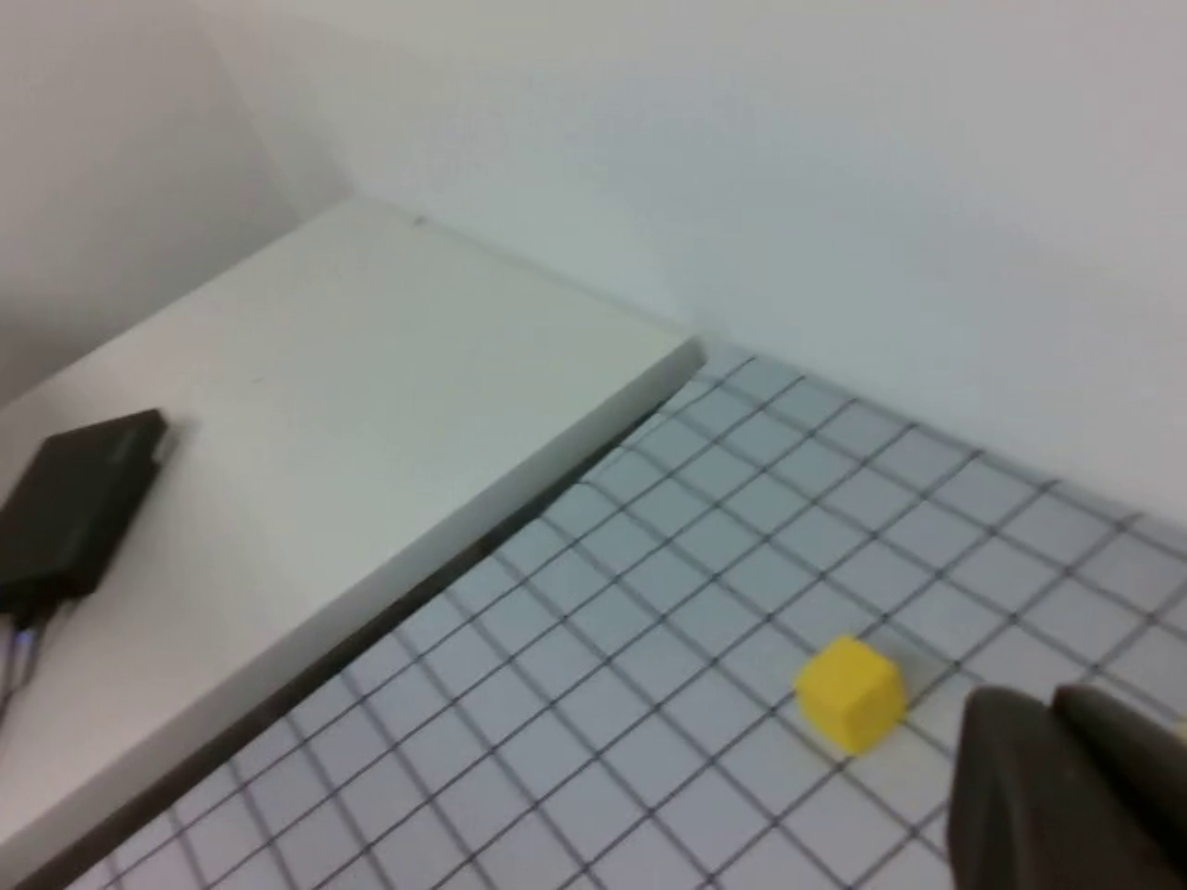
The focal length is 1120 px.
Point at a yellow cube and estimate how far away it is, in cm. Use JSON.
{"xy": [850, 694], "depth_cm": 51.5}
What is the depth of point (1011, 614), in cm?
55.6
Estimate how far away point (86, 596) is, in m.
0.83
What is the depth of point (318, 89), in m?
1.11
